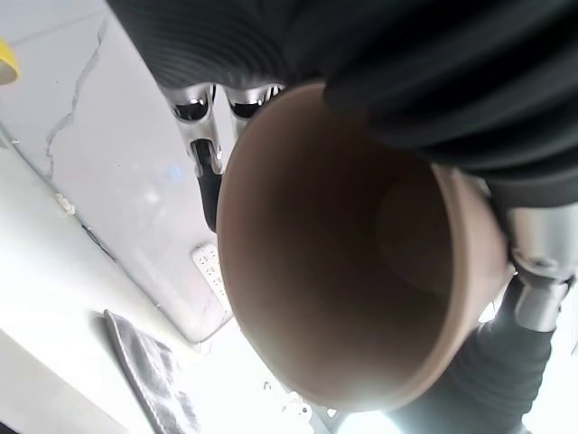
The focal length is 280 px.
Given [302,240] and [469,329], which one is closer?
[469,329]

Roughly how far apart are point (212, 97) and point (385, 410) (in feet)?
0.406

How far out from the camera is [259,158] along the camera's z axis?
0.340 feet

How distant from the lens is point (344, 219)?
0.468 ft

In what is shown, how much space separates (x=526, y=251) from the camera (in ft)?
0.246

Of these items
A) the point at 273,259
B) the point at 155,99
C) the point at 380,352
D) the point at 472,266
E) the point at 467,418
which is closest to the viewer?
the point at 472,266

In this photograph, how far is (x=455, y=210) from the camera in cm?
6.0

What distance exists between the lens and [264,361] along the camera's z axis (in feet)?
0.320

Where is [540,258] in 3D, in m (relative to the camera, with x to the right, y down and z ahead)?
(0.066, 0.007, 0.074)

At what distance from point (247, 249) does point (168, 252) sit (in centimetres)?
74.2

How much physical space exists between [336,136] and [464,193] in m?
0.058

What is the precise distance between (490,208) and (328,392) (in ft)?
0.217

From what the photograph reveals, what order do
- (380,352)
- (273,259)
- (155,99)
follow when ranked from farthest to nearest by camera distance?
1. (155,99)
2. (273,259)
3. (380,352)

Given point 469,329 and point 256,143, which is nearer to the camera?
point 469,329

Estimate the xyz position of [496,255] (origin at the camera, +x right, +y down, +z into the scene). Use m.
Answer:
(0.053, 0.006, 0.073)

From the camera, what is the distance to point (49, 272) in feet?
0.938

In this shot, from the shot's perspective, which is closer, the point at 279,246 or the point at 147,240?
the point at 279,246

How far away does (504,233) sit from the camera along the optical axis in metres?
0.075

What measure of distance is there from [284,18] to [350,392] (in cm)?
9.4

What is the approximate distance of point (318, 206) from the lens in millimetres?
134

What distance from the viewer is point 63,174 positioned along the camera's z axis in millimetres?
632

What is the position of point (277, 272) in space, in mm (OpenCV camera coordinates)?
(-7, 18, 123)

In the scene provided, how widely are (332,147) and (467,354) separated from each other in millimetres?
147
